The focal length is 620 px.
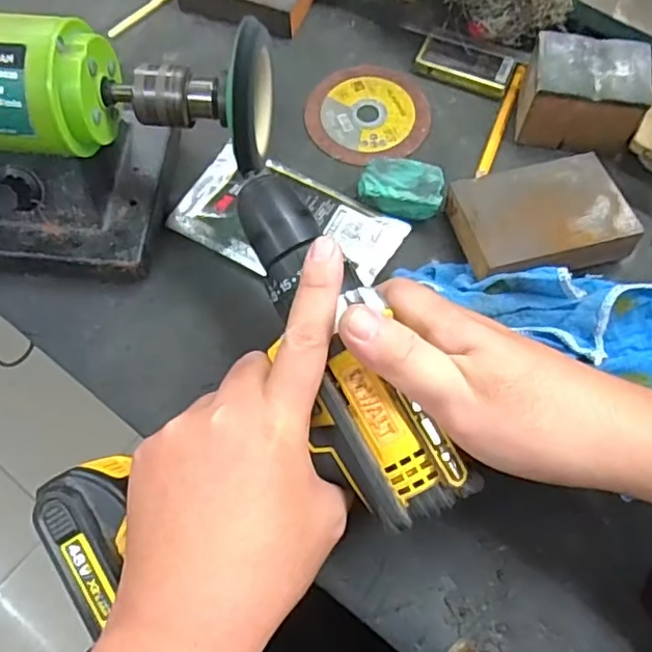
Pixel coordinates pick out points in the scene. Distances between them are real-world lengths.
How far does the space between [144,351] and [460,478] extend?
0.211 meters

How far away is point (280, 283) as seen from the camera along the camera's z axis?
1.027ft

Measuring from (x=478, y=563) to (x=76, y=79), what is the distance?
33.3cm

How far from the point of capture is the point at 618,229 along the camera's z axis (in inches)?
14.79

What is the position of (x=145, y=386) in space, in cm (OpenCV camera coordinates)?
(-11.1, 3.7, 38.1)

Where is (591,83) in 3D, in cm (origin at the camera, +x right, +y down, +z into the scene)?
(16.9, -15.4, 39.4)

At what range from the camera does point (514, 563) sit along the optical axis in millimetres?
336

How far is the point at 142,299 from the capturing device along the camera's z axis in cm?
40.1

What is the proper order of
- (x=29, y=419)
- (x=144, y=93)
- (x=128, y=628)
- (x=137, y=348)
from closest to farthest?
(x=128, y=628) → (x=144, y=93) → (x=137, y=348) → (x=29, y=419)

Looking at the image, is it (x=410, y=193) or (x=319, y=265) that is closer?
(x=319, y=265)

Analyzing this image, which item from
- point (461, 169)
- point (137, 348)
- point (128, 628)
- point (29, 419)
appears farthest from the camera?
point (29, 419)

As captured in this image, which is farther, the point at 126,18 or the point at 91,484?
the point at 126,18

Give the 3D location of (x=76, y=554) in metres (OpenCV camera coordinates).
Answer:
(-0.124, 0.114, 0.308)

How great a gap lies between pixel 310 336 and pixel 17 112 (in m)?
0.197

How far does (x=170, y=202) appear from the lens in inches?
16.58

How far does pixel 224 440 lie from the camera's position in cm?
27.1

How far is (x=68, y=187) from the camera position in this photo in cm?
37.6

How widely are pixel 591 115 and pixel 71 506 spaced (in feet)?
1.303

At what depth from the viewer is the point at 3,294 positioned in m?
0.407

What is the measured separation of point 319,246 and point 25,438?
1.054m

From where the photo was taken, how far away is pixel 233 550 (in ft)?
0.847

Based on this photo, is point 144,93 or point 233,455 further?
point 144,93

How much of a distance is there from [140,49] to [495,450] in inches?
15.98
